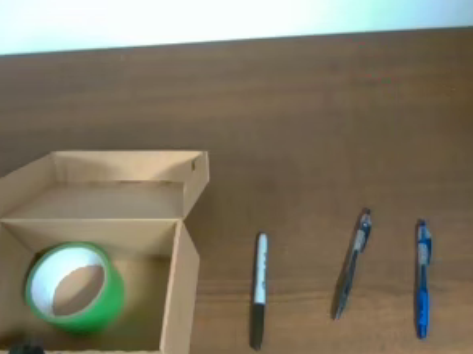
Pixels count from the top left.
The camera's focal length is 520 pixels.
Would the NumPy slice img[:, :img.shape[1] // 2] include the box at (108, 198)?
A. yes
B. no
A
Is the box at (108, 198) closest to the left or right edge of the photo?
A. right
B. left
B
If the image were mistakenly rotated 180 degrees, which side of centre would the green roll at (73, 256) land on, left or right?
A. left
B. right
B
